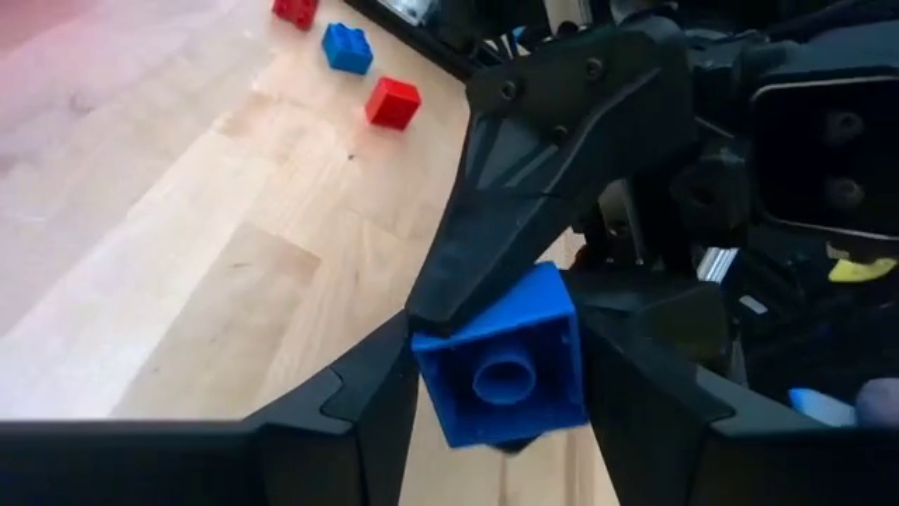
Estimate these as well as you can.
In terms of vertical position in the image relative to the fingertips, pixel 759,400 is further down.
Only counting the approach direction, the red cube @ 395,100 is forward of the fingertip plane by 10.6 in.
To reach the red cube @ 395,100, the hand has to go left.
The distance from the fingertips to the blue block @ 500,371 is 0.6 in.
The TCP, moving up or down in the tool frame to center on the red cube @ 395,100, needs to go 2.0 in up.
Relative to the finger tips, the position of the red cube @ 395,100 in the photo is higher.
